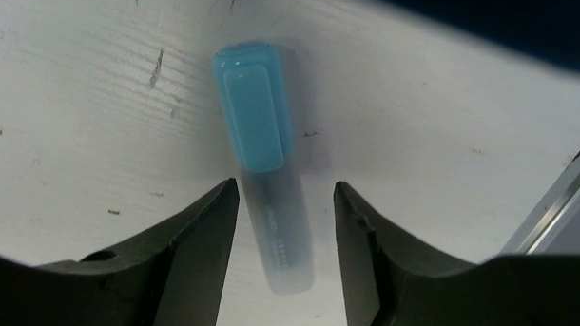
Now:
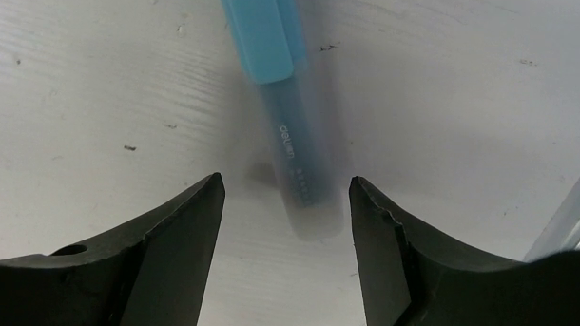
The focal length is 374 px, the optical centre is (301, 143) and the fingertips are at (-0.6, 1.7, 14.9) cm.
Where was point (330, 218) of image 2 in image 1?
[304, 277]
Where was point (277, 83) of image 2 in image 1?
[268, 172]
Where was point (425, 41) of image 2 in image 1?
[396, 132]
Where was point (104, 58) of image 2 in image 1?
[93, 132]
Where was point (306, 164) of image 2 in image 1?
[287, 237]
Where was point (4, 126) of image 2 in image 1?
out of view
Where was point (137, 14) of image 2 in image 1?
[131, 96]
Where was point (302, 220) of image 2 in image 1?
[279, 279]
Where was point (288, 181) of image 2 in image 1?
[269, 250]
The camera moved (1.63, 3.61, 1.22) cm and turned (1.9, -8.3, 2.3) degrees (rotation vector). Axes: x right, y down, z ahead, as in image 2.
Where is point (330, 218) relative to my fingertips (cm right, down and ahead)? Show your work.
Match in image 1: (304, 277)
Lens distortion: small
Corrected for the turn = (304, 277) rotated by (-1.9, 8.3, -2.3) degrees = (365, 292)
Disparity in y = 292 - 218 = 74 px
Pixels from centre = 292 - 143 = 149 px
Depth = (focal length · move down - pixels from centre · move ahead) / disparity = (374 · 3.61 - 149 · 1.22) / 74 = (1350.14 - 181.78) / 74 = 1168.36 / 74 = 15.8 cm
Right of the camera = (x - centre x) · depth / focal length = (330 - 301) · 15.8 / 374 = 1.2 cm
Down from the camera = (y - centre y) · depth / focal length = (218 - 143) · 15.8 / 374 = 3.2 cm
Offset = (right, down, depth) - fingertips = (1.2, 3.2, 15.8) - (-0.6, 1.7, 14.9) = (1.8, 1.5, 0.9) cm
Between the fingers? maybe
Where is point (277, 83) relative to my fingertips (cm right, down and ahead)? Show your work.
Match in image 1: (268, 172)
Lens distortion: small
Corrected for the turn = (268, 172) rotated by (-1.9, 8.3, -2.3) degrees = (324, 185)
Disparity in y = 185 - 83 = 102 px
Pixels from centre = 185 - 143 = 42 px
Depth = (focal length · move down - pixels from centre · move ahead) / disparity = (374 · 3.61 - 42 · 1.22) / 102 = (1350.14 - 51.24) / 102 = 1298.9 / 102 = 12.7 cm
Right of the camera = (x - centre x) · depth / focal length = (277 - 301) · 12.7 / 374 = -0.8 cm
Down from the camera = (y - centre y) · depth / focal length = (83 - 143) · 12.7 / 374 = -2.0 cm
Offset = (right, down, depth) - fingertips = (-0.8, -2.0, 12.7) - (-0.6, 1.7, 14.9) = (-0.2, -3.7, -2.2) cm
Between the fingers? no
